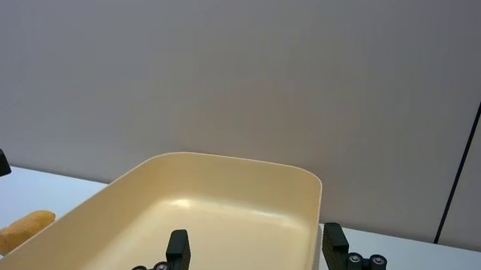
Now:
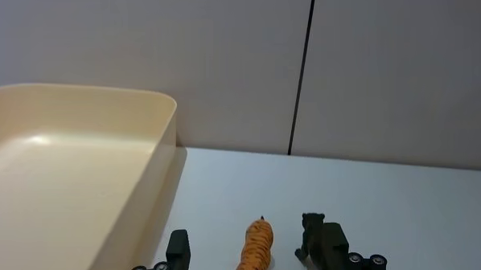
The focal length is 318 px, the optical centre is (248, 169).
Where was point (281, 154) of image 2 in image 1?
[427, 242]
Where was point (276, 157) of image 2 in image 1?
[421, 244]
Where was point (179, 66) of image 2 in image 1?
[326, 144]
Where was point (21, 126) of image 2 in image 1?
[169, 189]
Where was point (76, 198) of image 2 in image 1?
out of view
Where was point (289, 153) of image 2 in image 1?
[435, 241]
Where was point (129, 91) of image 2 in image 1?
[271, 164]
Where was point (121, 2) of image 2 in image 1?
[279, 85]
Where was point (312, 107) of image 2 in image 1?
[474, 195]
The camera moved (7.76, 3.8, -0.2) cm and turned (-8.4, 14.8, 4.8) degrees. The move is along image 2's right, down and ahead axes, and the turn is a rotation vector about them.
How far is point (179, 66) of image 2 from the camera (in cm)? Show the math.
Match in image 1: (326, 144)
Lens distortion: small
Corrected for the turn = (326, 144) rotated by (8.4, -14.8, -4.8) degrees = (239, 94)
Shift in x = 239 - 179 = 60 px
Pixels from centre = 239 - 248 = -9 px
Depth = (focal length * move right - pixels from centre * move ahead) / shift = (318 * 7.76 - (-9) * (-0.2)) / 60 = (2467.68 - 1.8) / 60 = 2465.88 / 60 = 41.1 cm
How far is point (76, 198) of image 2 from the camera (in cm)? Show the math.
Match in image 1: out of view, so can't triangulate
Depth: about 37.0 cm
